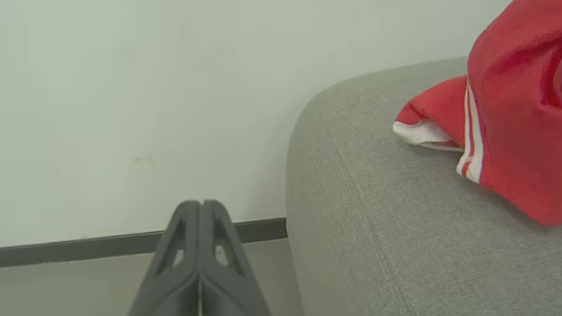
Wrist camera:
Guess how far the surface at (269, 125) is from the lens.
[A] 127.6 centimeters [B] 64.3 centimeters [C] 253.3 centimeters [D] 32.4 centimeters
[B]
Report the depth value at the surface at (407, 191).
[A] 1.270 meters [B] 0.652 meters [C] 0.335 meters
[C]
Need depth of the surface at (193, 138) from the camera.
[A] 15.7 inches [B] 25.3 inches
[B]
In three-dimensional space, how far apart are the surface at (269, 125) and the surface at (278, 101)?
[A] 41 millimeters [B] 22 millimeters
[A]
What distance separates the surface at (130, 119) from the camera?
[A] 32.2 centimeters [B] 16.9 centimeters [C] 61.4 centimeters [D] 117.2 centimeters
[C]
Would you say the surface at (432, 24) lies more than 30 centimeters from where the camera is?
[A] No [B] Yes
[B]
